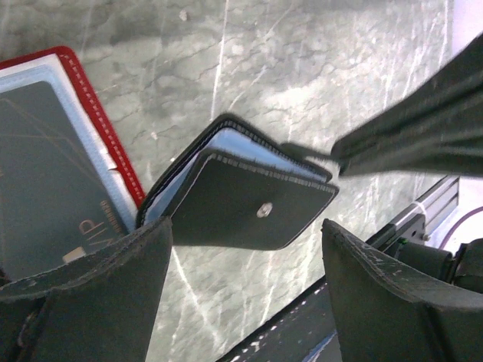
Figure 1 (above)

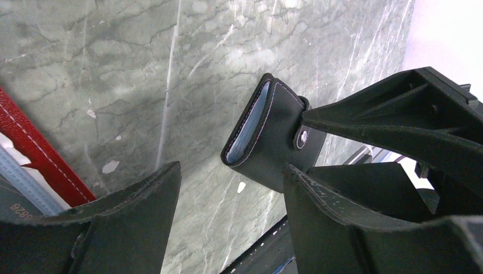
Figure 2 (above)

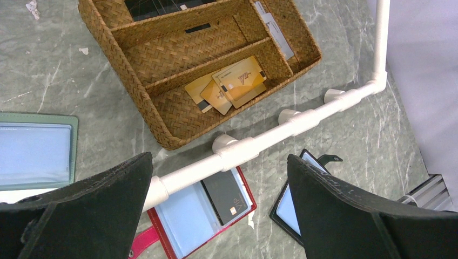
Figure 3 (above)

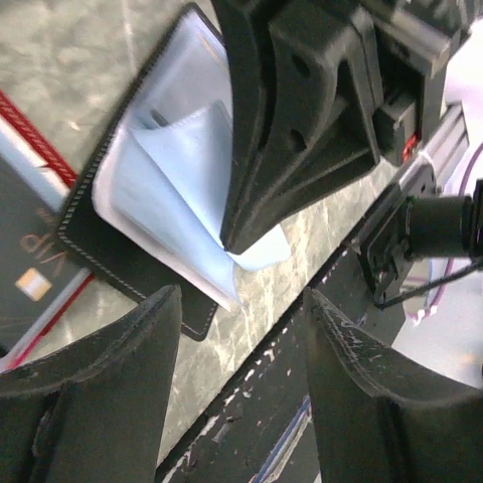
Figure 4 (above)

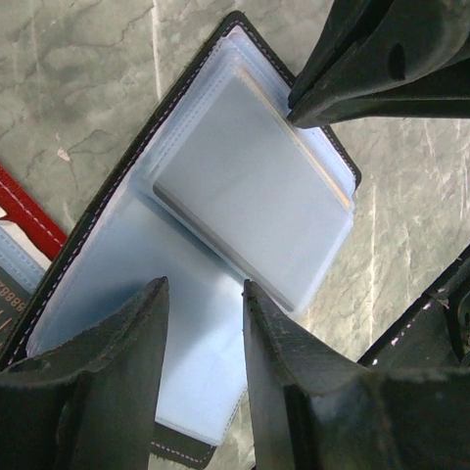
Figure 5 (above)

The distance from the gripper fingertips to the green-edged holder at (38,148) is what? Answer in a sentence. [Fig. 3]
The distance separating the green-edged holder at (38,148) from the fingertips is 10.1 inches.
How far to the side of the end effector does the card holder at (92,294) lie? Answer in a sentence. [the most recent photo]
The side offset from the fingertips to the card holder at (92,294) works out to 1.4 inches left.
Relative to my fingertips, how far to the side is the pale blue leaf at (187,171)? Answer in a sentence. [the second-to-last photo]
Lining my fingers up with the pale blue leaf at (187,171) takes a sideways move of 1.1 inches left.
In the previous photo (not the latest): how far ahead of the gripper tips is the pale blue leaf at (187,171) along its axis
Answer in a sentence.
The forward distance from the fingertips along the approach axis to the pale blue leaf at (187,171) is 3.0 inches.
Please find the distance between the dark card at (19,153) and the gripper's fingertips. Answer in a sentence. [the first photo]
The dark card at (19,153) is located 3.8 inches from the end effector's fingertips.
